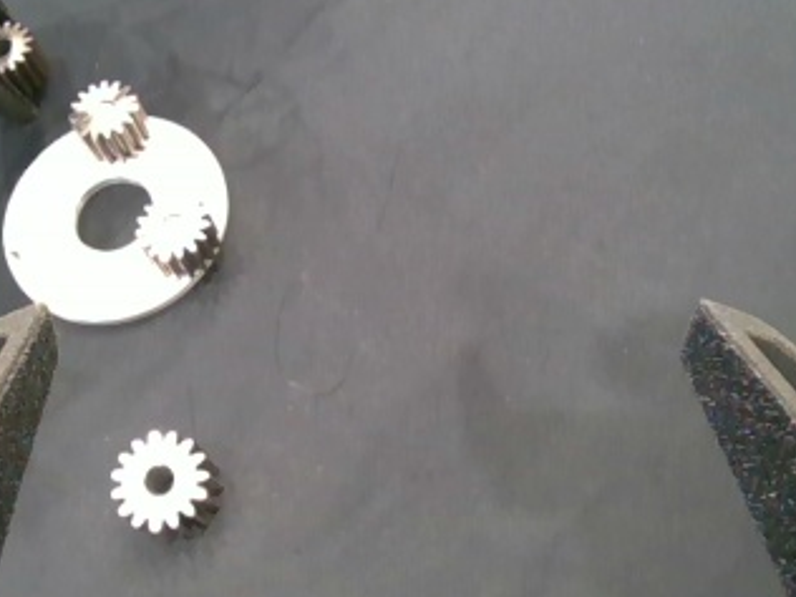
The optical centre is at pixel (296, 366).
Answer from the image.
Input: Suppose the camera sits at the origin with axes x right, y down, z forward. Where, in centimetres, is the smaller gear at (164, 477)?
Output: (-6.6, 5.6, 41.6)
